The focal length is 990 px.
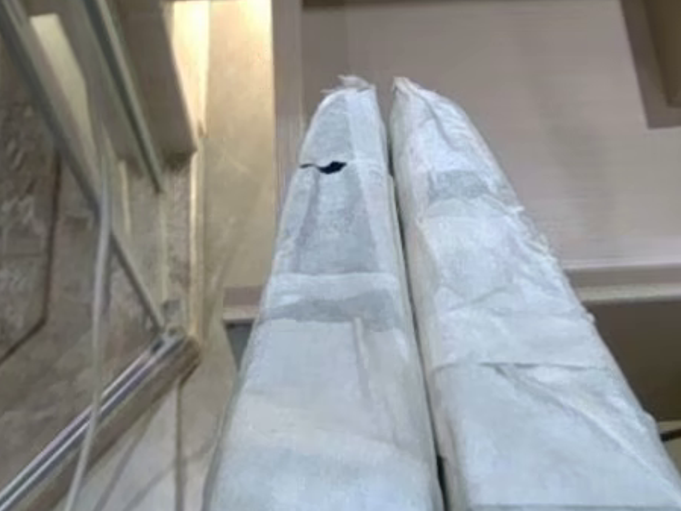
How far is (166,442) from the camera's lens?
0.730m

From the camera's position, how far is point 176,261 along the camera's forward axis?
0.759 m

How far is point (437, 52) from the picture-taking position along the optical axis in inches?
24.09

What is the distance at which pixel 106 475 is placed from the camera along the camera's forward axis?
716 mm

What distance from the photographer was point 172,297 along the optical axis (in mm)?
742

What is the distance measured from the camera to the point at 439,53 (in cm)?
61.2

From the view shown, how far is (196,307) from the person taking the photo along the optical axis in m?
0.763

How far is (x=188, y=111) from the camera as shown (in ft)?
2.425

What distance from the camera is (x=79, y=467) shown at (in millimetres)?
692
